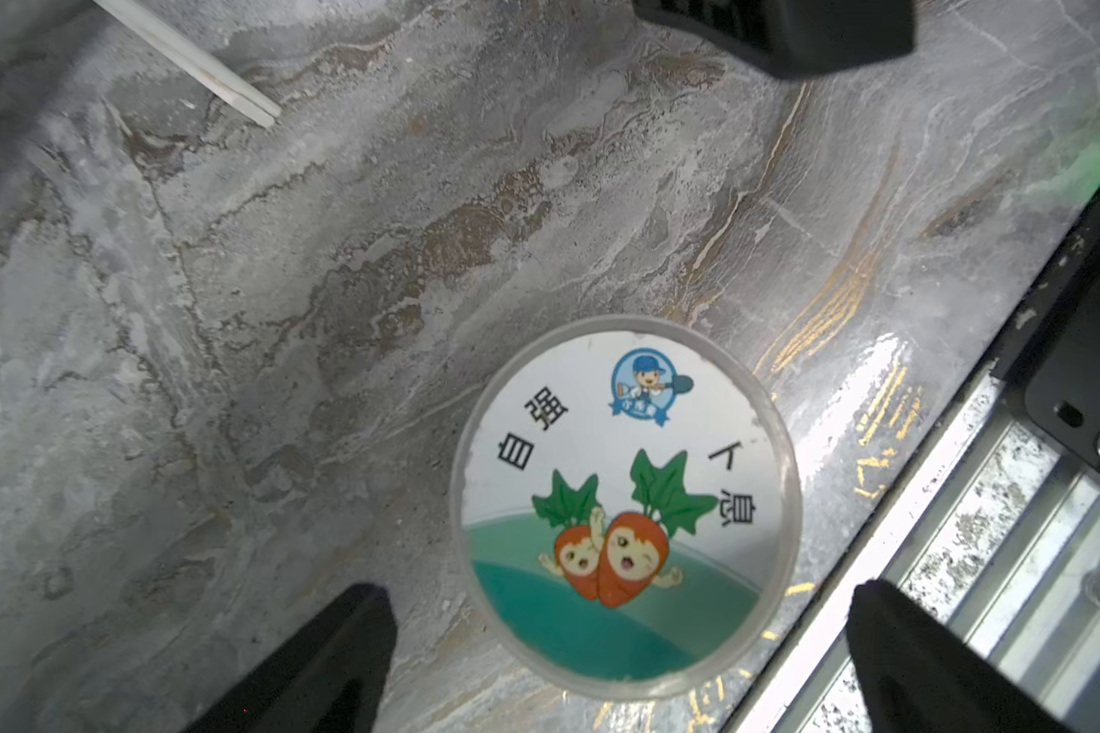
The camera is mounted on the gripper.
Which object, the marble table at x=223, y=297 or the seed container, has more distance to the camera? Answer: marble table
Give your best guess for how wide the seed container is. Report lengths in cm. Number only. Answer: 8.2
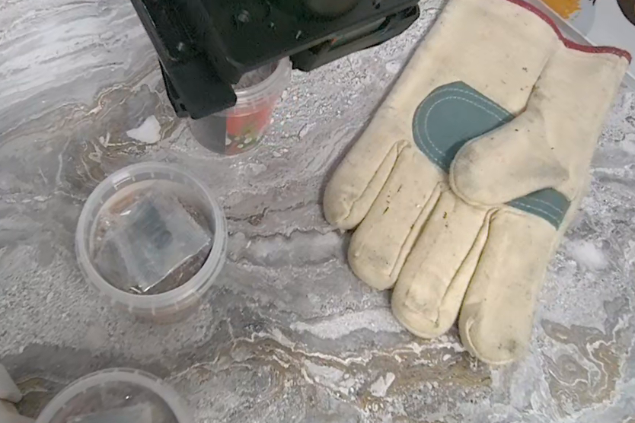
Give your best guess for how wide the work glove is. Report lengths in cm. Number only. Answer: 14.1
